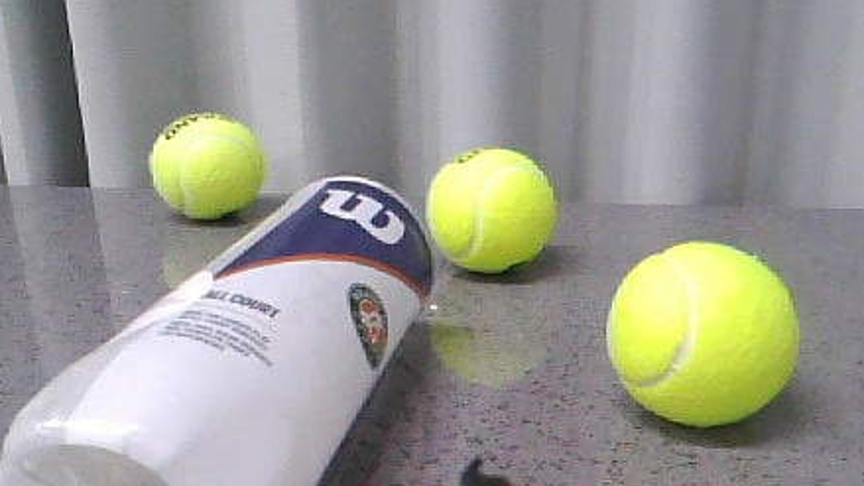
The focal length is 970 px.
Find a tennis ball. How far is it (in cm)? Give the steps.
Position in the image: (703, 321)
Edge pixels: (607, 334), (798, 334)
Span in the image = 798 - 607 = 191 px
True span ~ 6.5 cm
Depth = focal length * true span / span in the image = 970 * 6.5 / 191 = 33.0 cm
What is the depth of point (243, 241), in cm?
34.2
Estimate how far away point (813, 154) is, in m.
0.648
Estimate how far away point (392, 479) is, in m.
0.320
